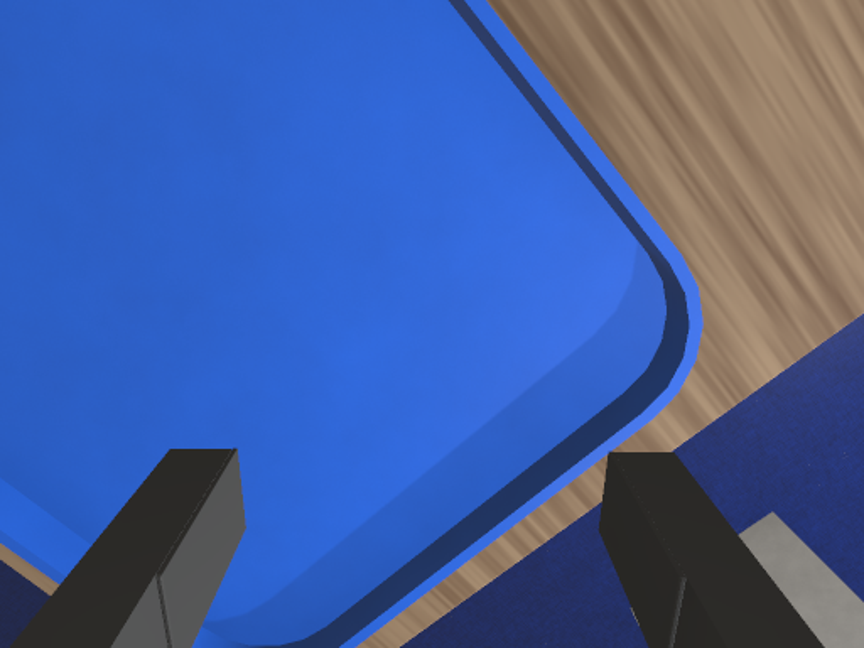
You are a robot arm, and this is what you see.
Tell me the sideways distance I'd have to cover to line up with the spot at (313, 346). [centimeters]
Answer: 4.6 left
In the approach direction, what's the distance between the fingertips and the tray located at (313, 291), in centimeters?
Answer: 11.5
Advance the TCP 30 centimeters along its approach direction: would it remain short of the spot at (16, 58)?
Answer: no
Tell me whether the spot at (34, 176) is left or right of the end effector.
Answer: left
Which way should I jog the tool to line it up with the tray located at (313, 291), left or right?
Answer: left
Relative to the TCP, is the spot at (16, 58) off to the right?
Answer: no
